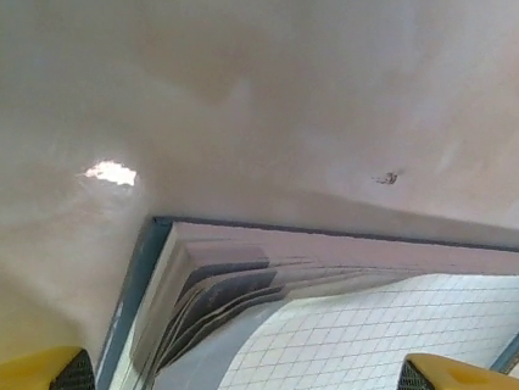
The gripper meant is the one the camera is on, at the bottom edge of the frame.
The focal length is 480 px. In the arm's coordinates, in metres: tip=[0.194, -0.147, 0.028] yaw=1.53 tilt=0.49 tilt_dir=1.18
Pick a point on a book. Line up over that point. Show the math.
Book: pixel (347, 341)
Going straight down, the gripper lands at: (241, 365)
Offset right in the picture ~ 0.027 m
Offset up in the picture ~ -0.010 m (measured parallel to the ground, though from here the point appears above the landing spot)
Picture right, in the arm's axes = (cos(yaw), sin(yaw)) = (cos(1.53), sin(1.53)) = (0.041, 0.999)
Picture up, in the arm's axes = (-sin(yaw), cos(yaw)) = (-0.999, 0.041)
Move = offset right * picture right + offset up * picture up = 0.027 * (0.041, 0.999) + (-0.010) * (-0.999, 0.041) = (0.011, 0.027) m
Goal = tip + move = (0.194, -0.147) + (0.011, 0.027) = (0.205, -0.120) m
Length of the move = sqrt(0.011**2 + 0.027**2) = 0.029 m
Already lined up (within 0.02 m)? 0.029 >= 0.02, so no
